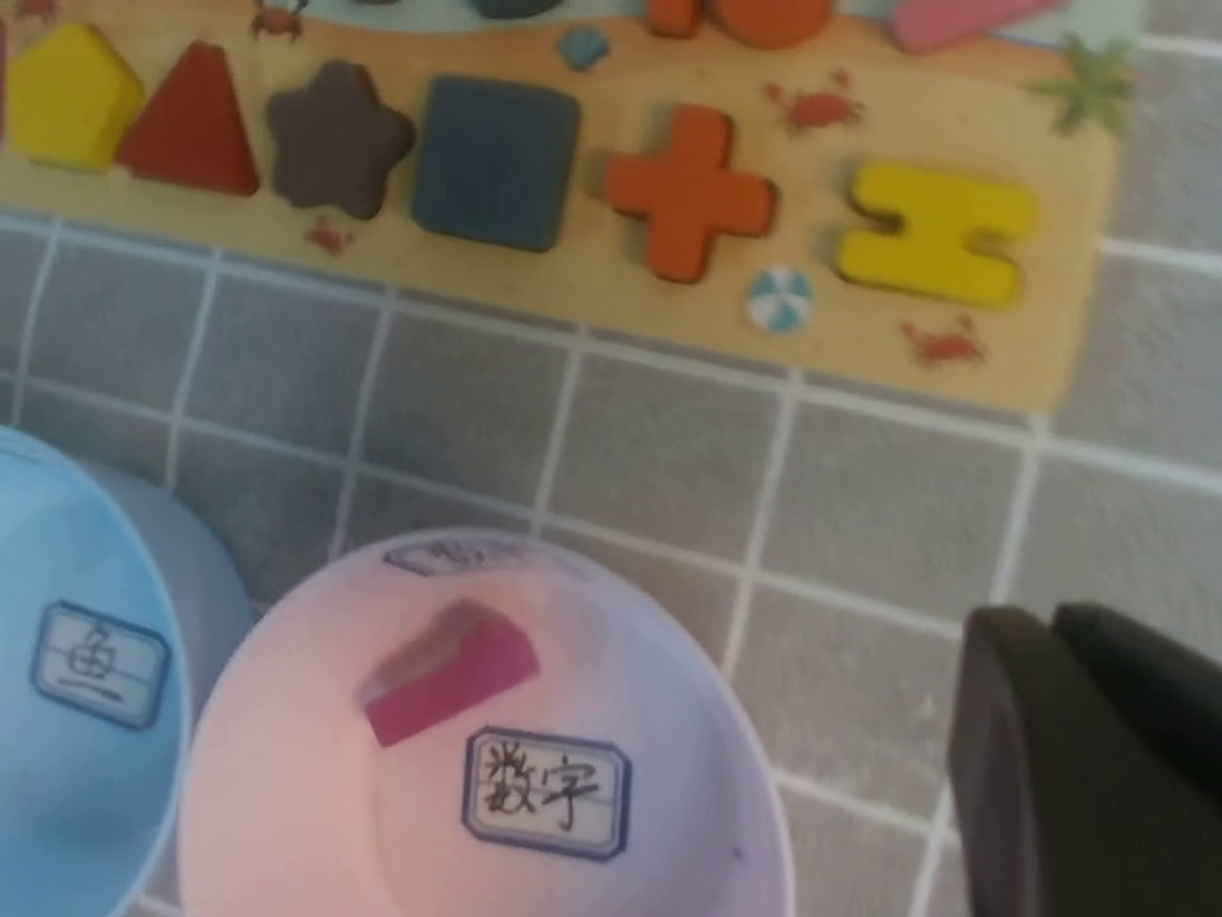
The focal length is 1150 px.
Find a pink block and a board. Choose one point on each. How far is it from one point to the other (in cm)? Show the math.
Pink block: pixel (449, 669), depth ≈ 25.9 cm
Board: pixel (575, 308), depth ≈ 25.5 cm
Gap in the image plane ≈ 8.5 cm
Depth gap = 25.9 − 25.5 = 0.4 cm
Distance = √(gap in the image plane² + depth gap²) = √(8.5² + 0.4²) = 8.5 cm
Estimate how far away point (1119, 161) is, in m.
0.224
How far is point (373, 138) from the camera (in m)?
0.263
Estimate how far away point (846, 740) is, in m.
0.234
